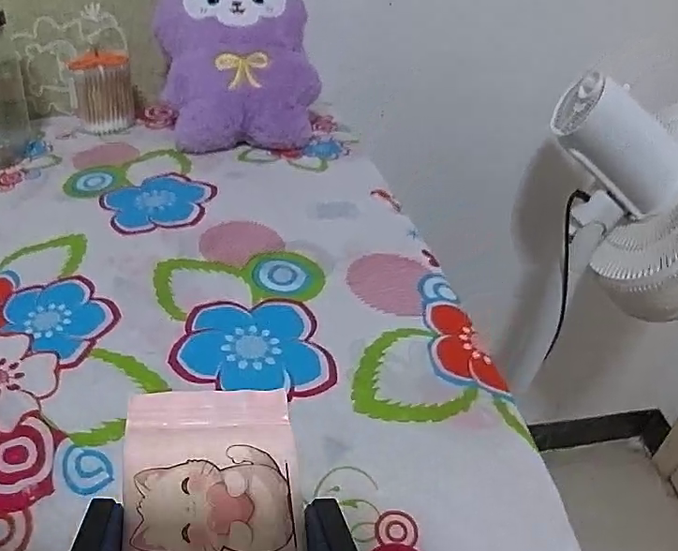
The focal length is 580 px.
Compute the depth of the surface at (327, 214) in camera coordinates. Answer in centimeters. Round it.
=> About 40cm.
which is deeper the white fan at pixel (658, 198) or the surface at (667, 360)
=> It would be the surface at (667, 360).
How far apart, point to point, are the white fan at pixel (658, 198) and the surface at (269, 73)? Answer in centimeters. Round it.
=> Straight line: 42cm.
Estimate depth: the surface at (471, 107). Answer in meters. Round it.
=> Approximately 0.68m.
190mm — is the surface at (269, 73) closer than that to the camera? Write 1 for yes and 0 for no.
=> 0
